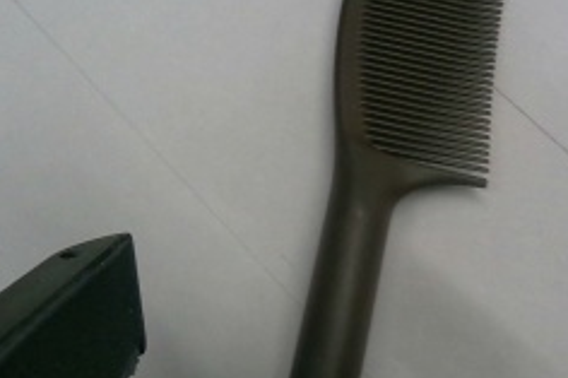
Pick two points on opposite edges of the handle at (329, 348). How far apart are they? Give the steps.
Physical span ≈ 1.7 cm
Edges: (300, 342), (361, 356)
Apparent span = √((361 − 300)² + (356 − 342)²) = 63 px
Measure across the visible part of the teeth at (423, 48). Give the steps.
Physical span ≈ 4.5 cm
Edges: (357, 40), (495, 57)
Apparent span = √((495 − 357)² + (57 − 40)²) = 139 px
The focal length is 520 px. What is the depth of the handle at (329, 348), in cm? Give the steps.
Distance from the camera = focal length × physical span ÷ apparent span = 520 × 1.7 ÷ 63 = 14.0 cm
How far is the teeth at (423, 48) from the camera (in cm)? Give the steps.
Distance from the camera = focal length × physical span ÷ apparent span = 520 × 4.5 ÷ 139 = 16.8 cm
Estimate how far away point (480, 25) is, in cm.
16.6
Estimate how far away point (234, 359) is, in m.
0.15
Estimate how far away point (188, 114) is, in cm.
16.7
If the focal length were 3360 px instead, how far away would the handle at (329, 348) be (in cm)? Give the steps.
Distance from the camera = focal length × physical span ÷ apparent span = 3360 × 1.7 ÷ 63 = 90.7 cm
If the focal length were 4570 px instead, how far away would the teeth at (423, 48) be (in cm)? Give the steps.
Distance from the camera = focal length × physical span ÷ apparent span = 4570 × 4.5 ÷ 139 = 147.9 cm
